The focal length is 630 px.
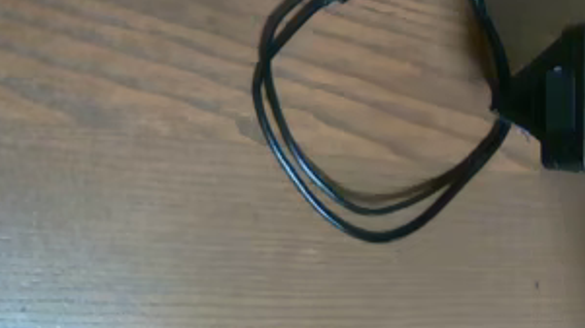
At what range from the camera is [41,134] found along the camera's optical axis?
271 mm

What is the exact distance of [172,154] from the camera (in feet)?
0.984

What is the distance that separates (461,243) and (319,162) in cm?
11.0

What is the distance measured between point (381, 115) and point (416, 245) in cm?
7.8

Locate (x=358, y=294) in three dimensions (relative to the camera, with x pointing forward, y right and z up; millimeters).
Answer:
(353, 36, -72)

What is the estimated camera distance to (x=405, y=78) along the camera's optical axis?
365mm

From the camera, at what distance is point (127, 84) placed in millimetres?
289

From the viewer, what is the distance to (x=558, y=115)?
30.0 cm

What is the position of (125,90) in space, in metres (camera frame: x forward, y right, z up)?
(0.289, -0.078, 0.034)

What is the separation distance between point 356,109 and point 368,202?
0.052m

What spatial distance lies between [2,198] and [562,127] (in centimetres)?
25.2

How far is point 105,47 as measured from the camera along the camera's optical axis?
0.932ft

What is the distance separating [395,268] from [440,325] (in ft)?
0.162

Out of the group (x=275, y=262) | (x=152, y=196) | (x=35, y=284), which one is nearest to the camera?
(x=35, y=284)

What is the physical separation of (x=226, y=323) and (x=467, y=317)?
15.8 cm

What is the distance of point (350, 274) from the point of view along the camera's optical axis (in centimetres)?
35.1

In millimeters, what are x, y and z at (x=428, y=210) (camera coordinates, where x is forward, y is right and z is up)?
(375, 77, -27)

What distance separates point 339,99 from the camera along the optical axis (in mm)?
344

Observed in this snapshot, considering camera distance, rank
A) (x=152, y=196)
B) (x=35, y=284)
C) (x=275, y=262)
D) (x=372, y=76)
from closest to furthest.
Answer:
(x=35, y=284) → (x=152, y=196) → (x=275, y=262) → (x=372, y=76)

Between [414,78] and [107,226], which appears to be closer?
[107,226]

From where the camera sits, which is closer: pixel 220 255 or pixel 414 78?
pixel 220 255

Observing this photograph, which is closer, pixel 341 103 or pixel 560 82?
pixel 560 82

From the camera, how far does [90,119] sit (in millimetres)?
281
